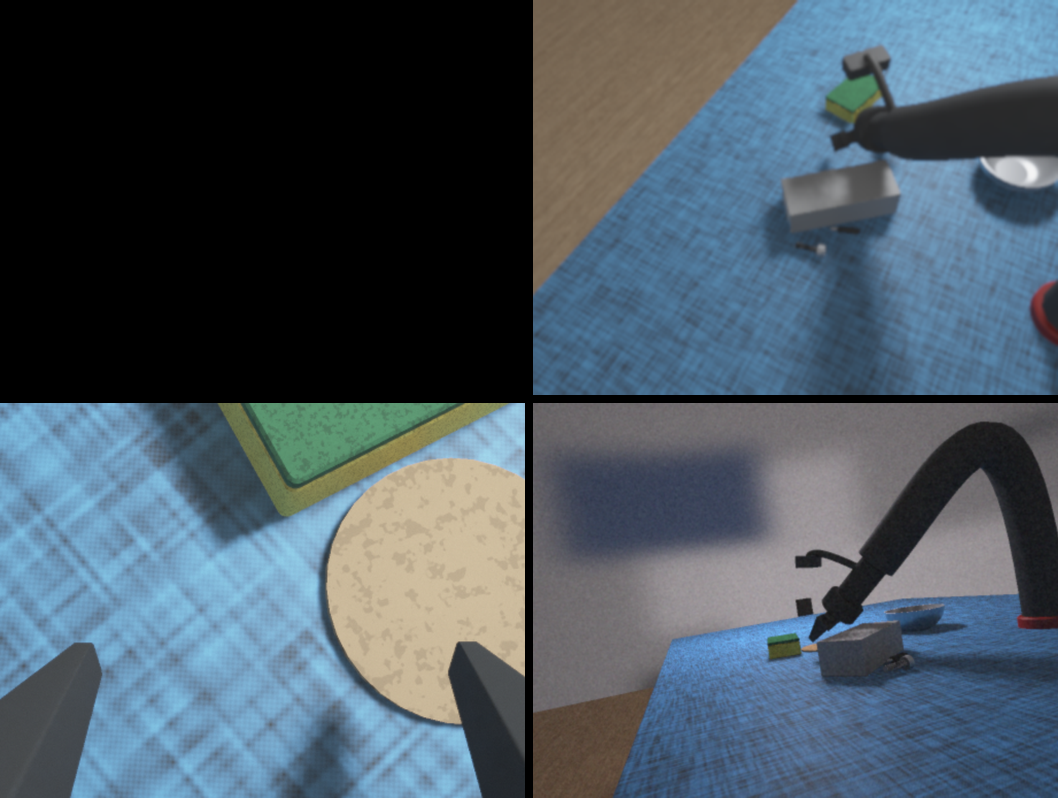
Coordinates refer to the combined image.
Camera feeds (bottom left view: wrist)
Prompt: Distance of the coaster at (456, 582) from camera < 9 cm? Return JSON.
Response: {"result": false}

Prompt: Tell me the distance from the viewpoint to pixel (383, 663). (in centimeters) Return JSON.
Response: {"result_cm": 16.2}

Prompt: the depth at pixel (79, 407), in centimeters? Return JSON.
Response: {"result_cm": 17.3}

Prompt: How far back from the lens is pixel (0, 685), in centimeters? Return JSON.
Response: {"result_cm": 16.0}

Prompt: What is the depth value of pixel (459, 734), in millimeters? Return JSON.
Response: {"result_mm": 164}

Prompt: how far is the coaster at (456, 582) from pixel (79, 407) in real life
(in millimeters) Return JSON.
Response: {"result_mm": 138}

